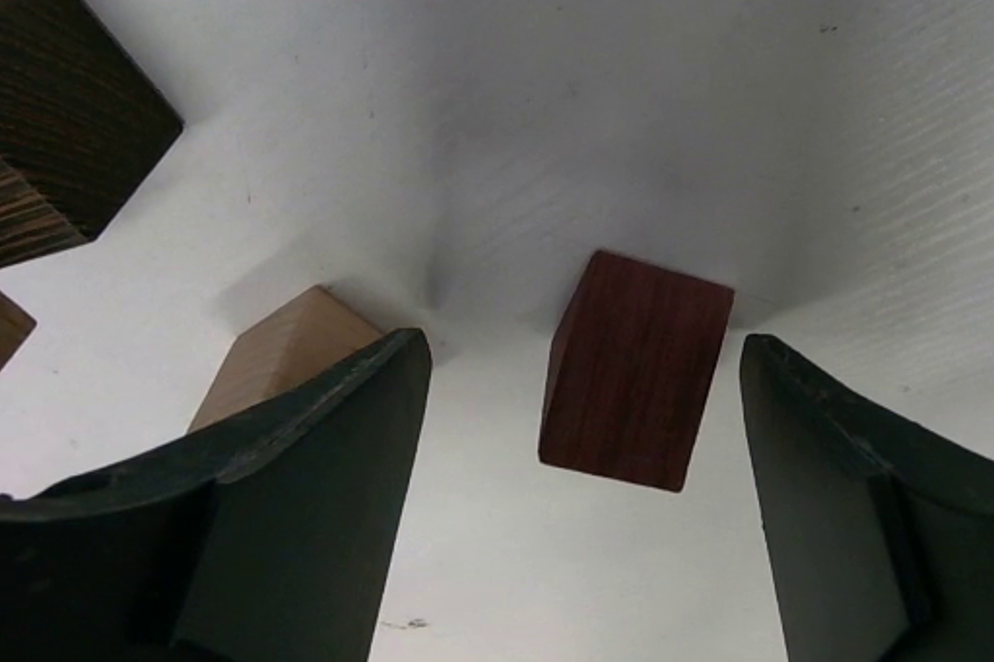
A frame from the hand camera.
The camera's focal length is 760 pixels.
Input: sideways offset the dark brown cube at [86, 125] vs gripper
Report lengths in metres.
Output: Left by 0.072m
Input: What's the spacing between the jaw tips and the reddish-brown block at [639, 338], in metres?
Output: 0.012m
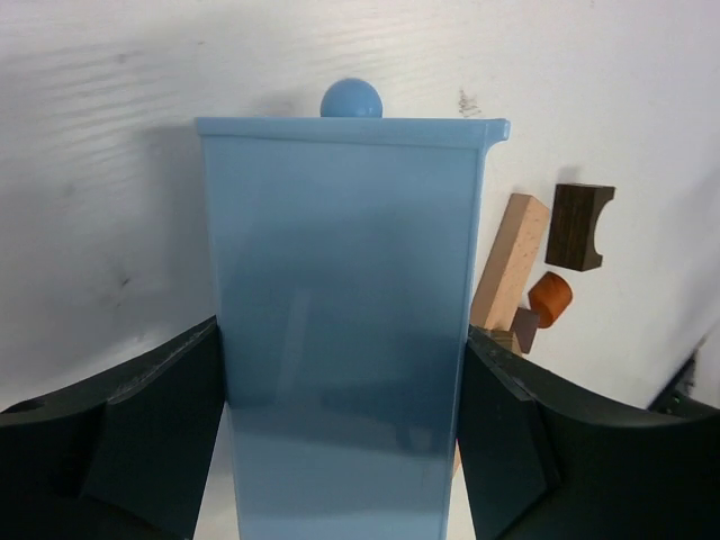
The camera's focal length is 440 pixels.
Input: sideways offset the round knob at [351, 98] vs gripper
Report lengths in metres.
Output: Right by 0.004m
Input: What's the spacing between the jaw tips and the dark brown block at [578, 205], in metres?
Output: 0.235m
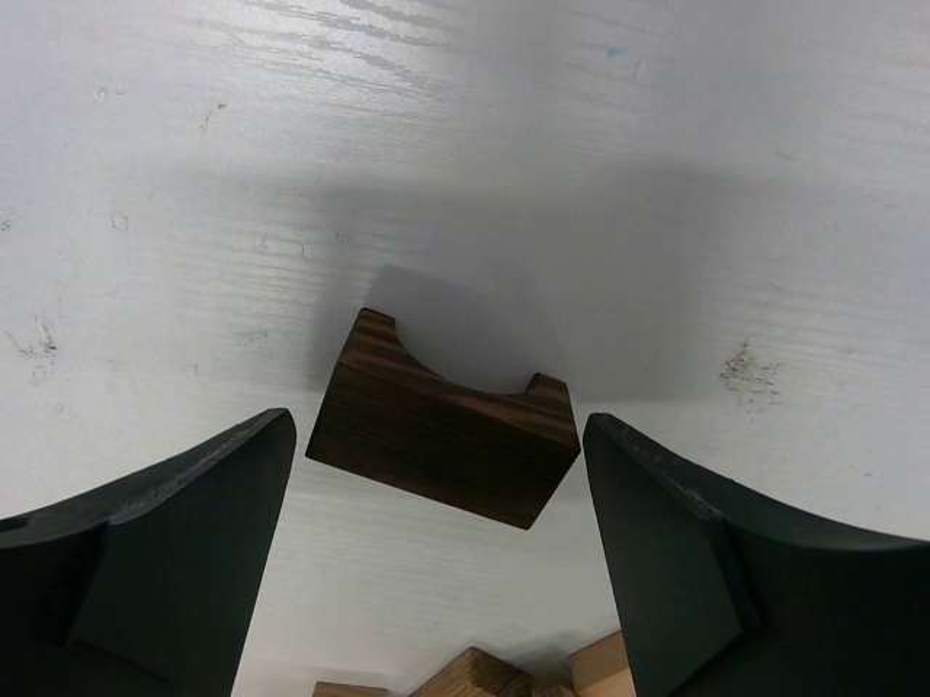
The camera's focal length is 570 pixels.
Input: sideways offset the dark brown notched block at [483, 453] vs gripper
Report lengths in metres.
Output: Right by 0.011m
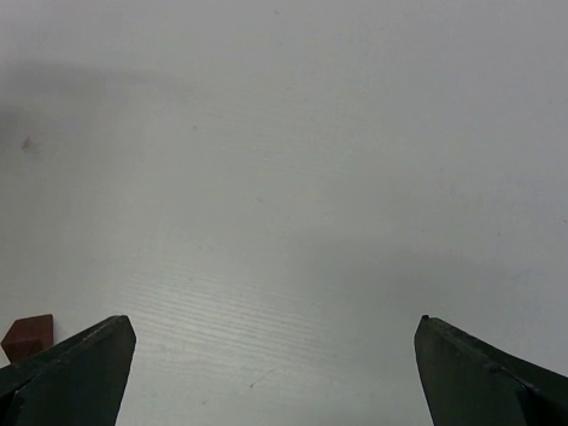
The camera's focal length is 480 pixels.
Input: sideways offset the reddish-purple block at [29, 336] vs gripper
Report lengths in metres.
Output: Left by 0.173m
